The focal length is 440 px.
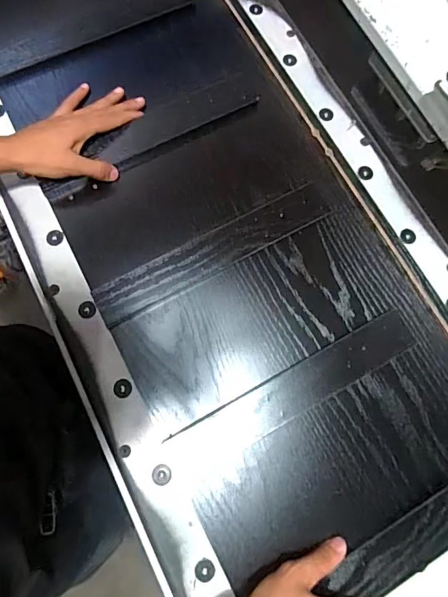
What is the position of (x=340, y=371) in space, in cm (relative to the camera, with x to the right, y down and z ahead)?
(12.7, 7.2, 51.4)

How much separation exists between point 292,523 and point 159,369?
20.9 cm

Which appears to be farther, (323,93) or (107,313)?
(323,93)

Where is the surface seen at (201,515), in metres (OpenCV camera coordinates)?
(-0.027, 0.218, 0.503)

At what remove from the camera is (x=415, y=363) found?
52.6 cm

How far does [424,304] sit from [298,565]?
1.012 feet

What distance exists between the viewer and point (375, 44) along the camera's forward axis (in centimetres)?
49.9

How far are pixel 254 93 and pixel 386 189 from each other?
21.7 centimetres

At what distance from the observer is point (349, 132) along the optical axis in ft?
1.932

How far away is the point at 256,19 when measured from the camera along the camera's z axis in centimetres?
60.6

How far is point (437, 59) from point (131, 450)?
557mm

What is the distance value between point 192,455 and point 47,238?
0.992 feet

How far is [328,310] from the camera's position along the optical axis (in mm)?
535

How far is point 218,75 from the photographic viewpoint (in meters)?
0.563

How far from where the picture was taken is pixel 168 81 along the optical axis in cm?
55.7

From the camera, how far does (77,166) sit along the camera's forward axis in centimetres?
48.8

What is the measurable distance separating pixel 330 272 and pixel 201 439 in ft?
0.786

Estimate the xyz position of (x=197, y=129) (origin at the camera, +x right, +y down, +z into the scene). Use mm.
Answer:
(-36, -224, 540)

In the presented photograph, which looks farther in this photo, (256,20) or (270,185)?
(256,20)

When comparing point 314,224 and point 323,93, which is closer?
point 314,224

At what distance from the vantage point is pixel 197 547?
50.0cm
